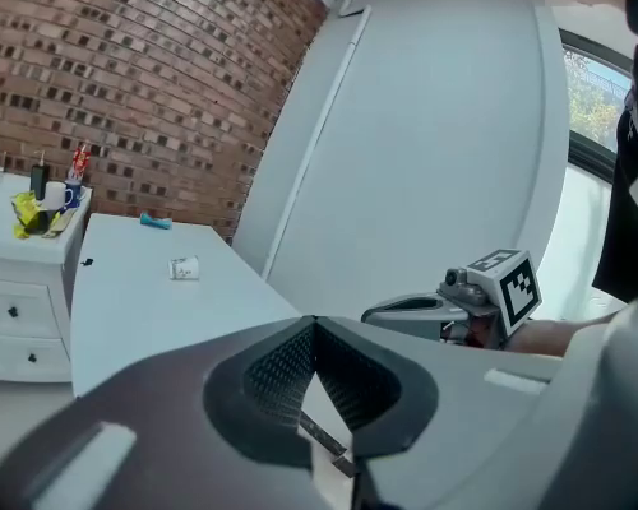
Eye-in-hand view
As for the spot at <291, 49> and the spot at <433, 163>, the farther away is the spot at <291, 49>.
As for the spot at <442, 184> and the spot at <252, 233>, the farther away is the spot at <252, 233>.
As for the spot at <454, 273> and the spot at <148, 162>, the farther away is the spot at <148, 162>.
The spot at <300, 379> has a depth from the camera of 97 mm.
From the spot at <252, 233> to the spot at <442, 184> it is 1013 mm.
